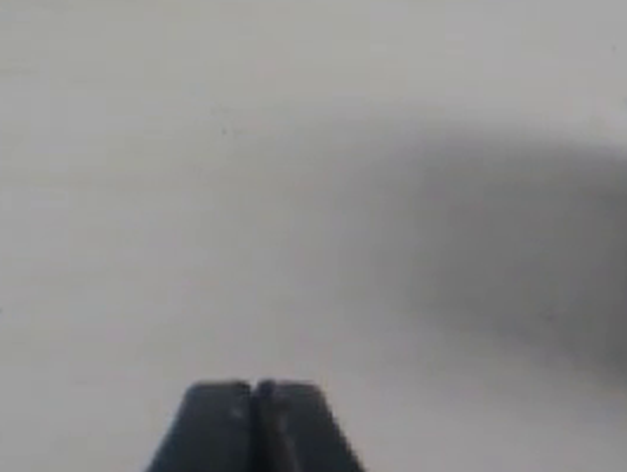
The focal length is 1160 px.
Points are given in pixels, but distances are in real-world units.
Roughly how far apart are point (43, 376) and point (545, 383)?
16.4cm

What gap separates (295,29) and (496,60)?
9.8cm

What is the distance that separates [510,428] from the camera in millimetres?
375

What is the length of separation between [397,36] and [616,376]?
22.6cm

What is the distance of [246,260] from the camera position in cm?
41.5

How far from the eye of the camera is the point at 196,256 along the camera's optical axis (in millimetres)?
413

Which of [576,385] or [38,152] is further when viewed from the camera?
[38,152]

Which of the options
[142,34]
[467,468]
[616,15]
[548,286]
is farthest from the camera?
[616,15]

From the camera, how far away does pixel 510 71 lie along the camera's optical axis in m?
0.554

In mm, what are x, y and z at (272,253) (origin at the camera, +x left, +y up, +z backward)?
(15, -6, -421)

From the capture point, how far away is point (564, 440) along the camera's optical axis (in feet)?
1.230

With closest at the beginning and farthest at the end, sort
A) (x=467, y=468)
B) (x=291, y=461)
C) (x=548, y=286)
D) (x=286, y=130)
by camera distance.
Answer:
1. (x=291, y=461)
2. (x=467, y=468)
3. (x=548, y=286)
4. (x=286, y=130)

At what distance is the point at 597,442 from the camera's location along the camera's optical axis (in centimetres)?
37.7

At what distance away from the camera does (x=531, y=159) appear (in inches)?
19.62

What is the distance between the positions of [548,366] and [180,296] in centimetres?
12.6

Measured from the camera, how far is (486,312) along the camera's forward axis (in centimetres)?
41.6

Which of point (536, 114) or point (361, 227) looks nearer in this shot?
point (361, 227)

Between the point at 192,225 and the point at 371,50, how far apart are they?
166mm

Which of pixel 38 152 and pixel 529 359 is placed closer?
pixel 529 359

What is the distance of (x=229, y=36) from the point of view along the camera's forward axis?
538 millimetres

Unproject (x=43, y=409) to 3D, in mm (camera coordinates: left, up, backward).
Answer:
(81, -52, -348)

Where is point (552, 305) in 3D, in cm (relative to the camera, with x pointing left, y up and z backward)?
(-8.6, -2.5, -42.5)

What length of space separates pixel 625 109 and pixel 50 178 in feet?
0.886
